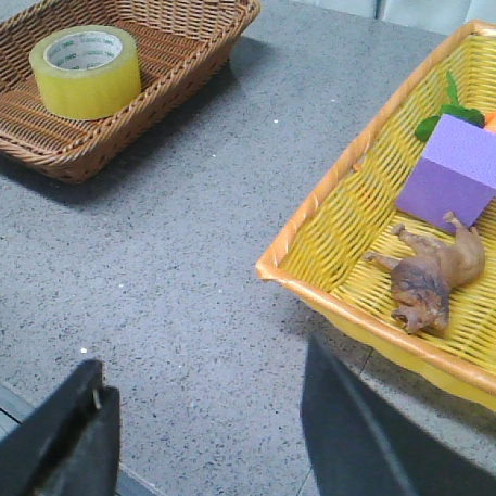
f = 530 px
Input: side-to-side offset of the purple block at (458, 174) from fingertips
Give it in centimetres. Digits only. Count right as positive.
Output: 18.7
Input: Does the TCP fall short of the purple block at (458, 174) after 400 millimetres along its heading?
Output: No.
